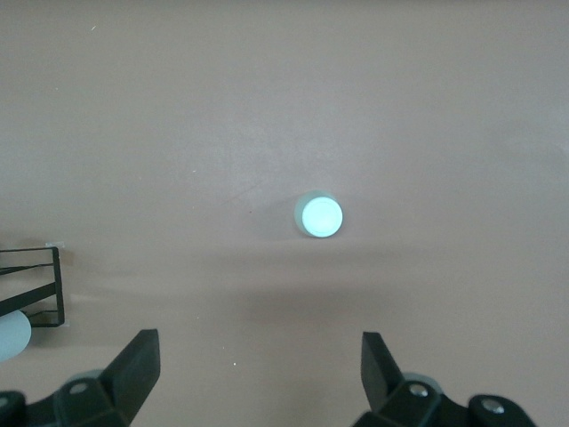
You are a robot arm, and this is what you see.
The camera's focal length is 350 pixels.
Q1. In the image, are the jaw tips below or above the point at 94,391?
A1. above

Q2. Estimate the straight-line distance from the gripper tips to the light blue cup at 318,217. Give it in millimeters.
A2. roughly 323 mm

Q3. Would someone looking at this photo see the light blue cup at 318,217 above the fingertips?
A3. yes

